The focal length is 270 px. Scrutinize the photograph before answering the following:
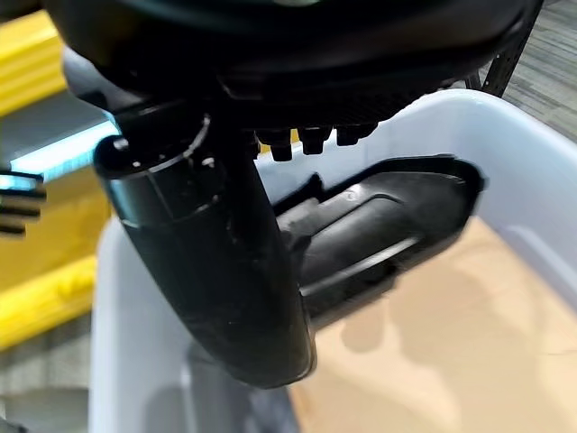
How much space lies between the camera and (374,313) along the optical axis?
0.907 feet

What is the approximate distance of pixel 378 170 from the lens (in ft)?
1.105

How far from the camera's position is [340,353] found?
0.859 feet

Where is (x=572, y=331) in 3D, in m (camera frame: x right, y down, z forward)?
(0.245, 0.093, 0.230)

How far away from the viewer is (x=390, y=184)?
1.072 ft

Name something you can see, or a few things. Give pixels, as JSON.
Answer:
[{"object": "box wall", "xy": [505, 135]}]

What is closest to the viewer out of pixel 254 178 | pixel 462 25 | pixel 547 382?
pixel 462 25

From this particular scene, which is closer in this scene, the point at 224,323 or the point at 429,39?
the point at 429,39

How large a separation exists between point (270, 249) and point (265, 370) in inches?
1.65

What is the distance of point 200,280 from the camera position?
0.214ft

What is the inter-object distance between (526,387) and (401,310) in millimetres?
106

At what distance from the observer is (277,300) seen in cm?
7.6

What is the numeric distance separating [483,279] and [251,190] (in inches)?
11.81

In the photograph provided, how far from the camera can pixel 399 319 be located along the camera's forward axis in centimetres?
26.9

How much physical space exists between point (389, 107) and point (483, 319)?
0.278m

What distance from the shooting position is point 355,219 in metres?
0.313

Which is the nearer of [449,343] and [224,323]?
[224,323]

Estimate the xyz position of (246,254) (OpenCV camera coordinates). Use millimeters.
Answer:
(-10, 8, 67)
